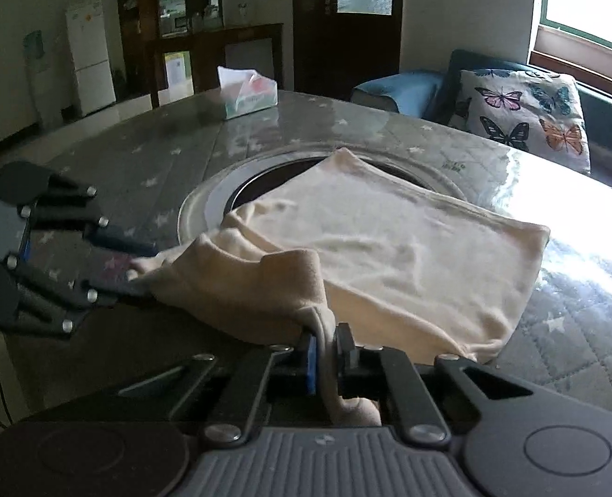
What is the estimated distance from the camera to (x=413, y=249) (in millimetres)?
305

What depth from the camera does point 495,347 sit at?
0.676 feet

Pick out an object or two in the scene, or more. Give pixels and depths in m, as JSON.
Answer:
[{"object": "garment", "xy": [395, 251], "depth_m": 0.305}, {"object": "butterfly cushion", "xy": [525, 116], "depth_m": 1.205}, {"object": "tissue box", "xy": [247, 93], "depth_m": 0.611}]

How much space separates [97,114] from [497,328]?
4729mm

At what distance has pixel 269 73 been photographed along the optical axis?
8.460 ft

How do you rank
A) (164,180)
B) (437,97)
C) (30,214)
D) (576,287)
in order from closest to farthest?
(30,214) → (576,287) → (164,180) → (437,97)

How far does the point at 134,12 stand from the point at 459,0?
13.541ft

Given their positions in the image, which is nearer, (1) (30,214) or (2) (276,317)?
(2) (276,317)

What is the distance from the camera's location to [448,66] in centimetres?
159.9

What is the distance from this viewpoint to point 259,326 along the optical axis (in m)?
0.180

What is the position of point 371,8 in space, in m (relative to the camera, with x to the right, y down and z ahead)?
(0.465, -1.796, 2.102)

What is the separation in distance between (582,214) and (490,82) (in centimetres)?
129.8

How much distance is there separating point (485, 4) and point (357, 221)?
1904mm

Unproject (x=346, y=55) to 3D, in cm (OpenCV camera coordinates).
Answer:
(28.2, -142.0, 225.6)

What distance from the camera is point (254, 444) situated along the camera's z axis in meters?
0.054

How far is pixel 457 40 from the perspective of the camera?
1589mm

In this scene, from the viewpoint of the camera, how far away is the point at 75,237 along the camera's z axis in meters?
0.344

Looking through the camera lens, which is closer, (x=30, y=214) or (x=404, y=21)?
(x=30, y=214)
